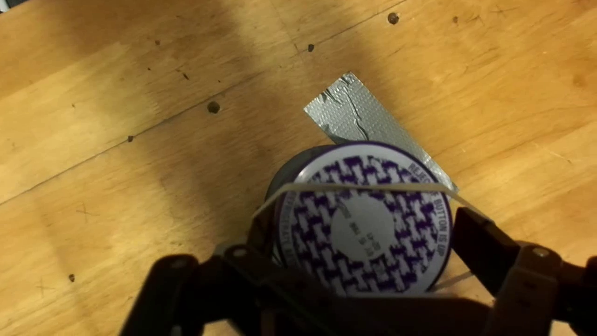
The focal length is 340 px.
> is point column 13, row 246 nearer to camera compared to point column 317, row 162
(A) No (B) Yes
A
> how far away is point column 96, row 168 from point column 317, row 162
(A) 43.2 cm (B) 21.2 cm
B
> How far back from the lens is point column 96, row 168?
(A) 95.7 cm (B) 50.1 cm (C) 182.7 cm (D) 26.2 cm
D
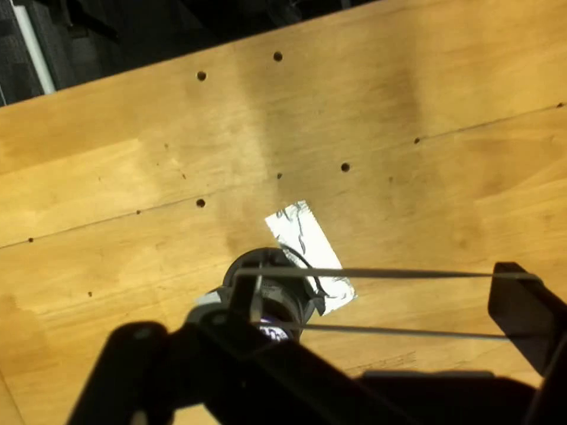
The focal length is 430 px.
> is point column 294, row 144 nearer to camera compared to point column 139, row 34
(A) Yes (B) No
A
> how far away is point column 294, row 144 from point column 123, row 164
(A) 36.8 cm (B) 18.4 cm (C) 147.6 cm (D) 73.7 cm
B
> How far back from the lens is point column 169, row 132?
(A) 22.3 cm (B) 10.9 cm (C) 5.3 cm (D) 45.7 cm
D
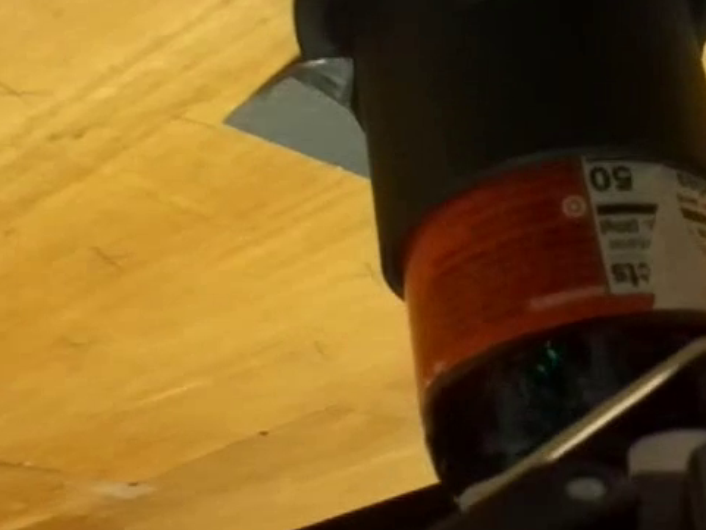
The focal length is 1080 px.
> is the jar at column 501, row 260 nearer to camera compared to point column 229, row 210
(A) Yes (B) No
A
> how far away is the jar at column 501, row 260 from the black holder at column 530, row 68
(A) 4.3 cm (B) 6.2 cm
A
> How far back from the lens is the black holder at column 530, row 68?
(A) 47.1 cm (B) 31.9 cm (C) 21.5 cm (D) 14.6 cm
C
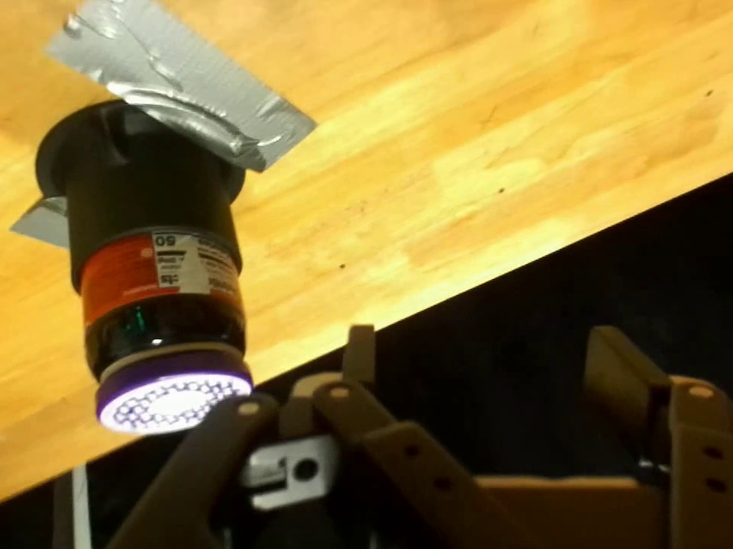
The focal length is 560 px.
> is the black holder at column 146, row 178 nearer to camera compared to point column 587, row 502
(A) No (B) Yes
A
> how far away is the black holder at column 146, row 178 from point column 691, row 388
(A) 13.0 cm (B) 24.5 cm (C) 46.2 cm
B
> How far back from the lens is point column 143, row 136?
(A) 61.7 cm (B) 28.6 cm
B
